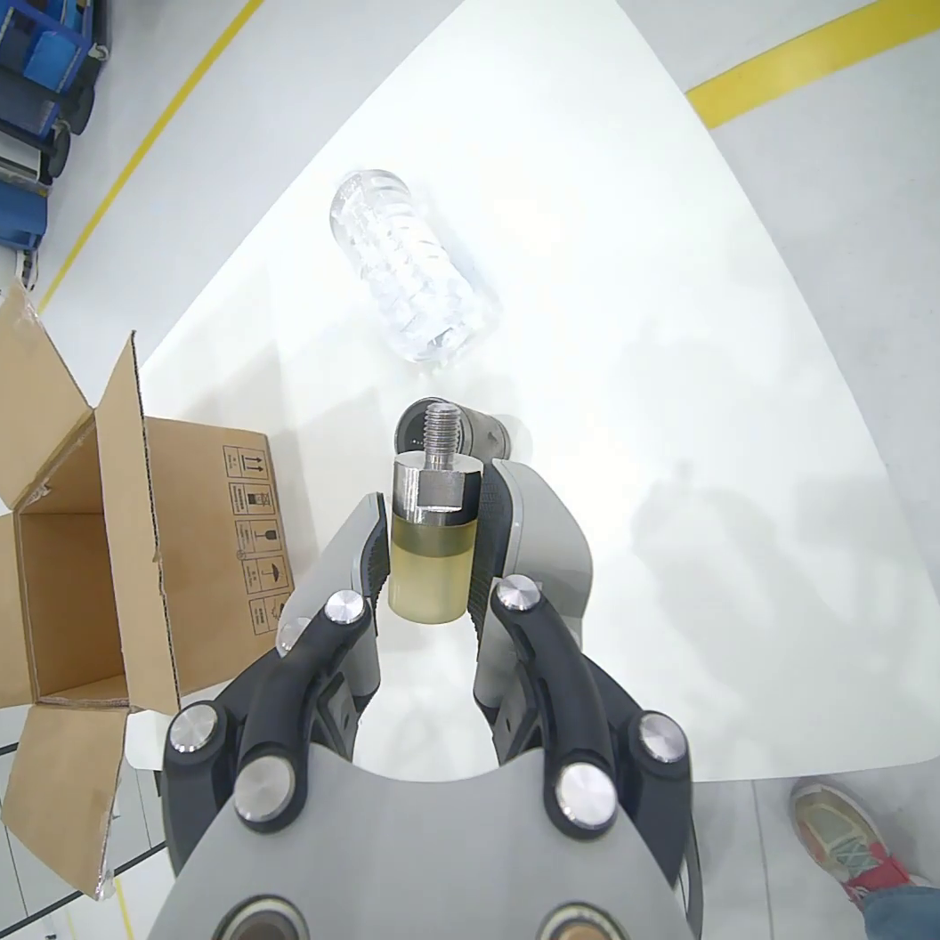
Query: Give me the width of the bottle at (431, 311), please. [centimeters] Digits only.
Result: 6.2
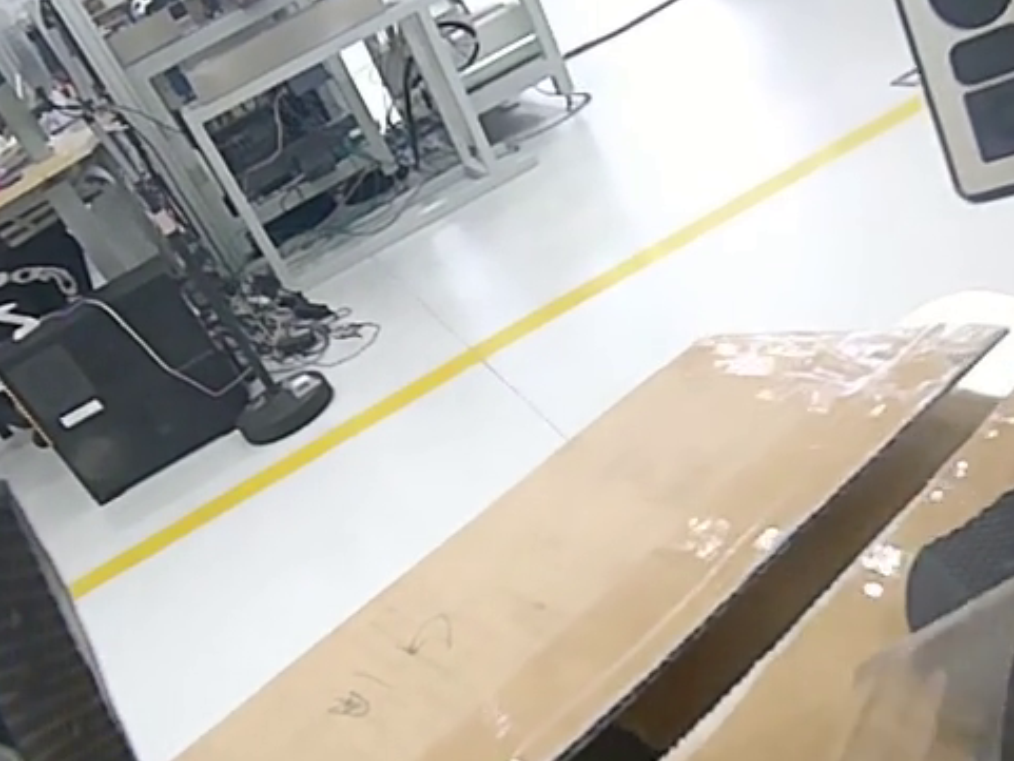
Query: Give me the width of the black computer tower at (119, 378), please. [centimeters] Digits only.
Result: 48.8
